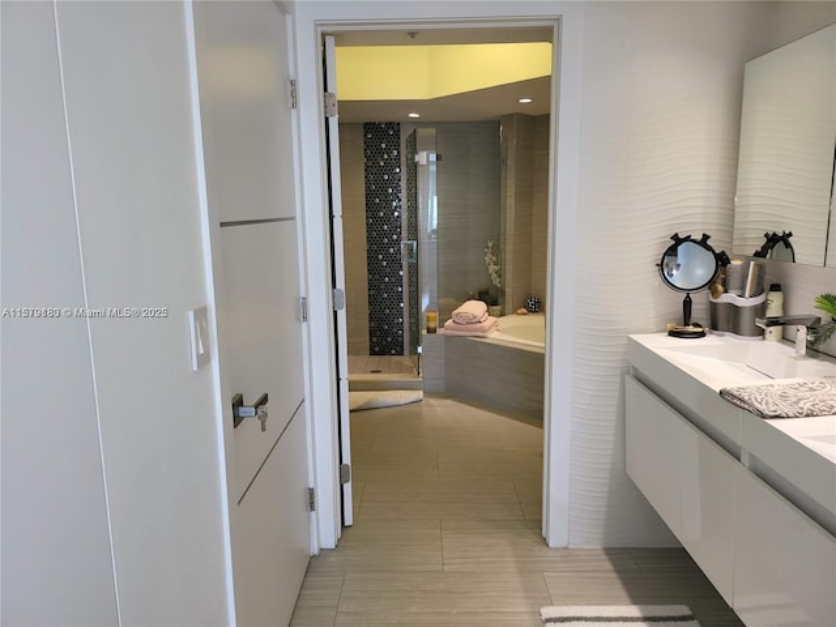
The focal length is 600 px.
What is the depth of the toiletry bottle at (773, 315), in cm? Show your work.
Edges: (775, 283), (773, 341)
Actual span ~ 20.7 cm
Span in the image = sqrt((775 - 773)**2 + (341 - 283)**2) = 58 px
Distance from the camera = focal length * actual span / span in the image = 600 * 20.7 / 58 = 214.1 cm
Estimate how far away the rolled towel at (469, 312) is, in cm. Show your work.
Edges: (451, 315), (488, 310)
Actual span ~ 27.9 cm
Span in the image = sqrt((488 - 451)**2 + (315 - 310)**2) = 37 px
Distance from the camera = focal length * actual span / span in the image = 600 * 27.9 / 37 = 452.4 cm
